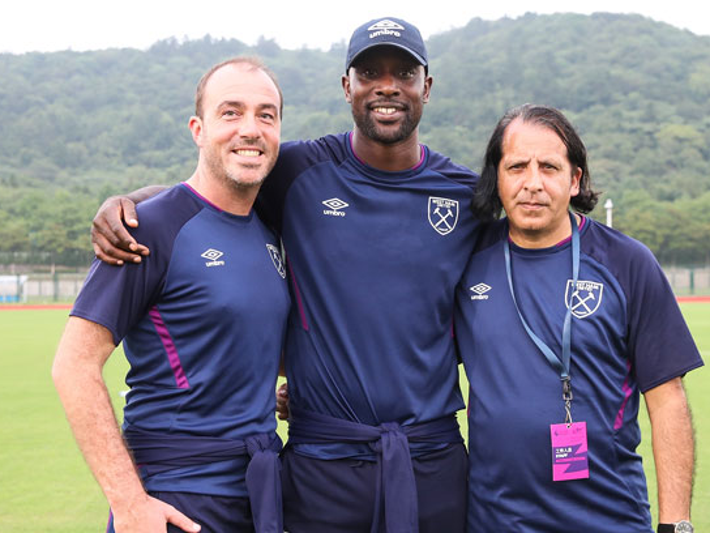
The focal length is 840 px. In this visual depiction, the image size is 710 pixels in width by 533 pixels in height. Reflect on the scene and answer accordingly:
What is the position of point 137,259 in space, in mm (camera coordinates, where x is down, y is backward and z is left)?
(-26, -3065, 788)

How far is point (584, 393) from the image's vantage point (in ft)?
10.7

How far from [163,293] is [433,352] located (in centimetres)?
115

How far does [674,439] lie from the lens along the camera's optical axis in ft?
10.8

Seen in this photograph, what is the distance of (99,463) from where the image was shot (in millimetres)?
2887

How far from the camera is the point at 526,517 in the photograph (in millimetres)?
3210

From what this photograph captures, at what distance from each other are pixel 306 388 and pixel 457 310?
74cm

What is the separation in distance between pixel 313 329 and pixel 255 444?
576mm

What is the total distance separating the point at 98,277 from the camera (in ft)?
9.98

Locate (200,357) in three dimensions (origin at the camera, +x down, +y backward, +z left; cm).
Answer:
(34, -316, 58)

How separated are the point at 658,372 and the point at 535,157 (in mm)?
986

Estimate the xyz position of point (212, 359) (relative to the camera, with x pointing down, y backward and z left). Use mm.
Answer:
(349, -3152, 534)

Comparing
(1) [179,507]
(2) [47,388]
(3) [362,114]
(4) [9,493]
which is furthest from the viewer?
(2) [47,388]

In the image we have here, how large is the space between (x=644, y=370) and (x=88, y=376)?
2.11 metres

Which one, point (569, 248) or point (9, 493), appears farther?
point (9, 493)

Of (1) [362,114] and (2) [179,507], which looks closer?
(2) [179,507]

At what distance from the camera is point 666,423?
10.9ft

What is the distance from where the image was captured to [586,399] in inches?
129

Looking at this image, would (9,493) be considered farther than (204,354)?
Yes

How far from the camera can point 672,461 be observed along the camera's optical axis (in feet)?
10.8

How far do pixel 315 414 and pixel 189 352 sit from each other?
24.9 inches

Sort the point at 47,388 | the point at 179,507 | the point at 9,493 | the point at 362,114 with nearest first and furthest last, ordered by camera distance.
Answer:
the point at 179,507, the point at 362,114, the point at 9,493, the point at 47,388

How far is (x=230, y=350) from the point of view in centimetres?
317
